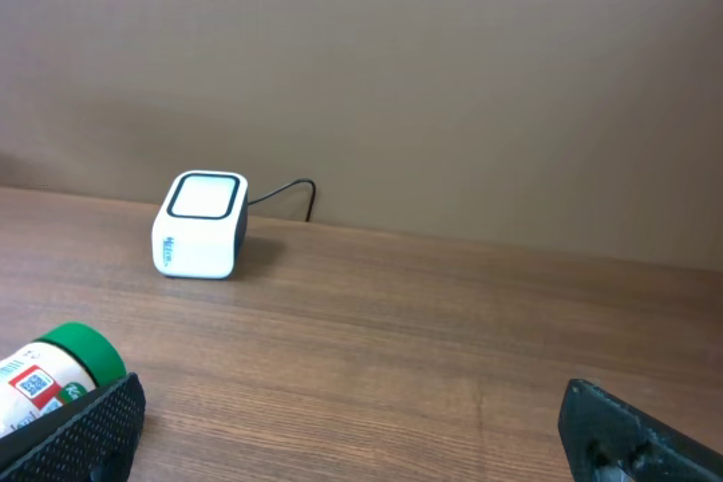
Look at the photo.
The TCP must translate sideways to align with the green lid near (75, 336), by 0.185m left.
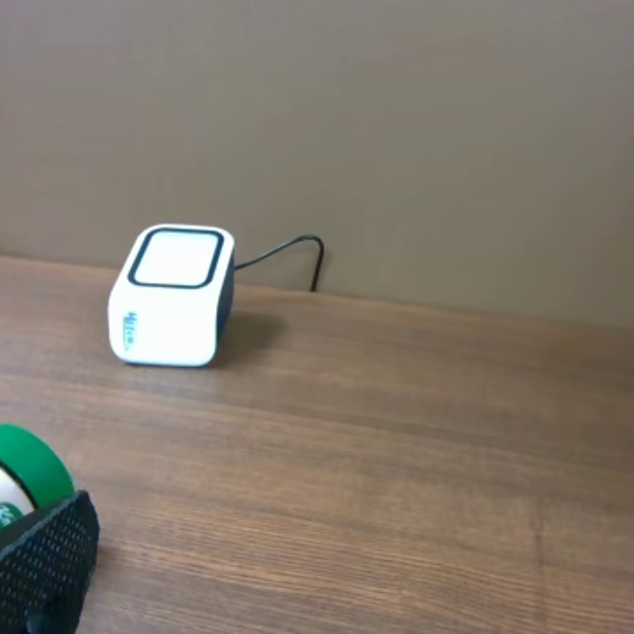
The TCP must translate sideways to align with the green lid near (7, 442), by 0.185m left.
